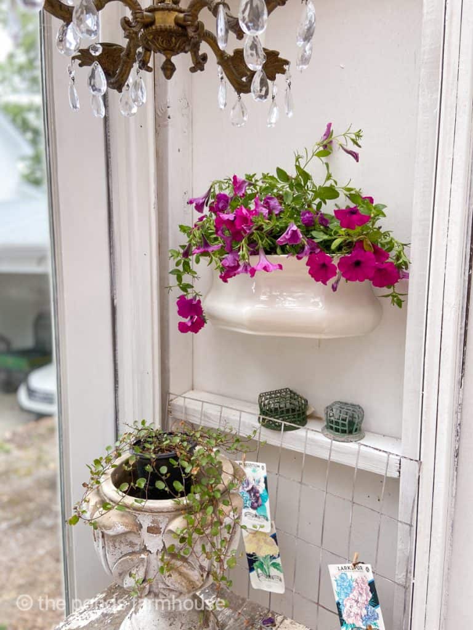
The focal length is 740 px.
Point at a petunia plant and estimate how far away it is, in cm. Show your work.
Pixel: (288, 231)
Edge pixels: (171, 250), (385, 215)
Apparent size = sqrt((385 - 171)^2 + (250 - 215)^2) = 217 px
Actual size ≈ 34.2 cm
Depth = focal length * actual size / apparent size = 740 * 34.2 / 217 = 116.6 cm
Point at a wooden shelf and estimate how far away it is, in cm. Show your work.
Pixel: (292, 440)
Edge pixels: (169, 398), (400, 463)
Apparent size = sqrt((400 - 169)^2 + (463 - 398)^2) = 240 px
Actual size ≈ 42.1 cm
Depth = focal length * actual size / apparent size = 740 * 42.1 / 240 = 129.8 cm
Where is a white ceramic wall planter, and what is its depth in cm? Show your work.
Pixel: (292, 304)
Edge pixels: (205, 298), (380, 310)
Apparent size = sqrt((380 - 205)^2 + (310 - 298)^2) = 175 px
Actual size ≈ 28.3 cm
Depth = focal length * actual size / apparent size = 740 * 28.3 / 175 = 119.7 cm
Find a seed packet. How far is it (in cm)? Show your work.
Pixel: (255, 497)
Edge pixels: (252, 462), (258, 530)
Apparent size = sqrt((258 - 252)^2 + (530 - 462)^2) = 68 px
Actual size ≈ 11.7 cm
Depth = focal length * actual size / apparent size = 740 * 11.7 / 68 = 127.3 cm
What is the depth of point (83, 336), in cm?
136.5
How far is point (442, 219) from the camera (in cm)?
107.2
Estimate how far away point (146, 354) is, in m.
1.392
